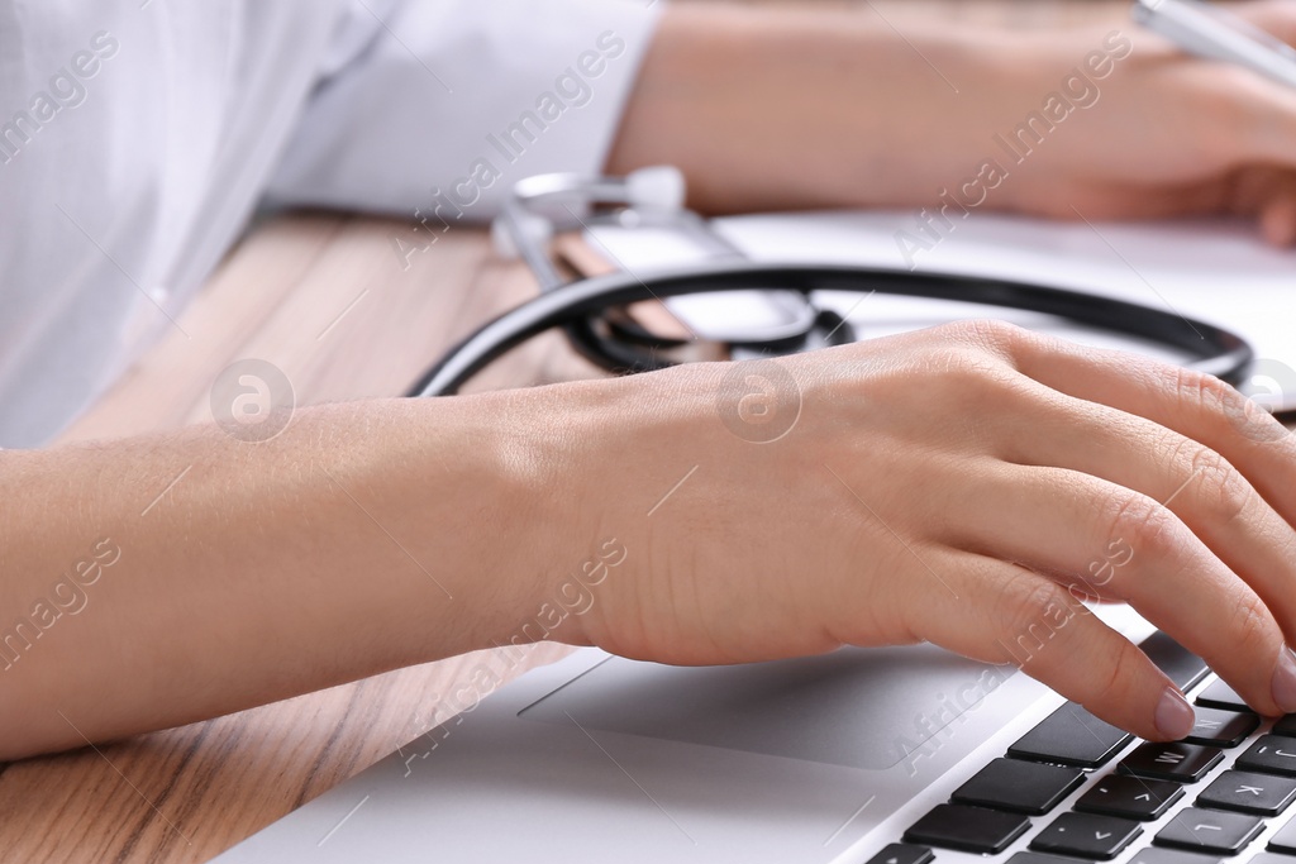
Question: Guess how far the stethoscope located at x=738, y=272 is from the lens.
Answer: 0.656 meters

